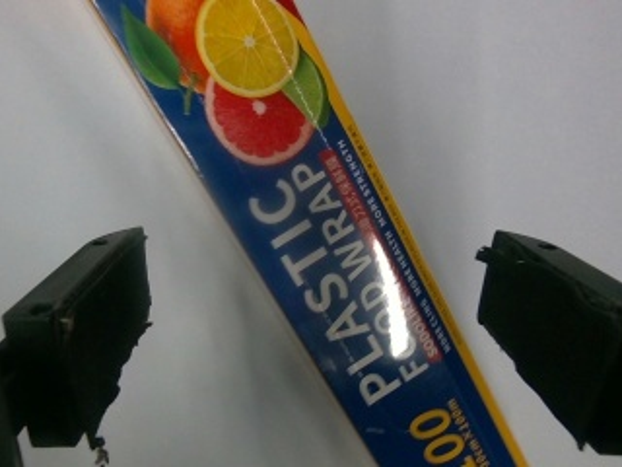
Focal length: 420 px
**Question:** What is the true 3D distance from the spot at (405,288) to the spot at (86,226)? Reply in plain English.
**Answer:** A straight line from the spot at (405,288) to the spot at (86,226) would be 12.4 cm long.

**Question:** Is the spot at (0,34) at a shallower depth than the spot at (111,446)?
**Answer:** yes

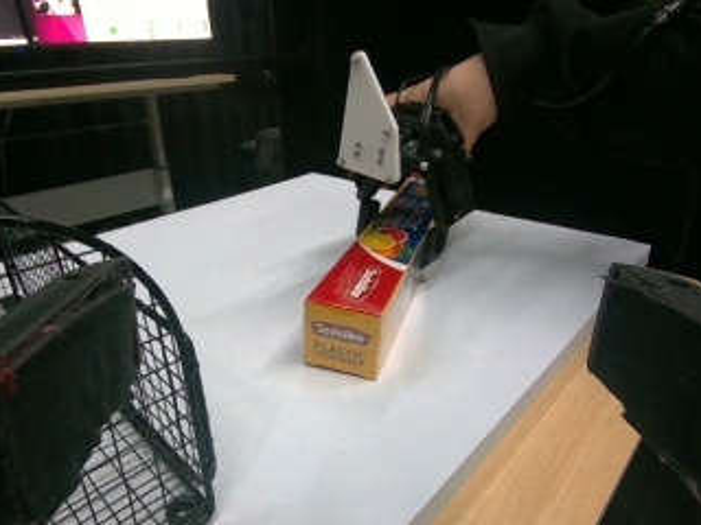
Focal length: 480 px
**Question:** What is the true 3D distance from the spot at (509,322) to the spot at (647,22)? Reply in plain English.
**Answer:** A straight line from the spot at (509,322) to the spot at (647,22) would be 24.5 cm long.

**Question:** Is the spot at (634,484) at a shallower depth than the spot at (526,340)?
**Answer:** yes

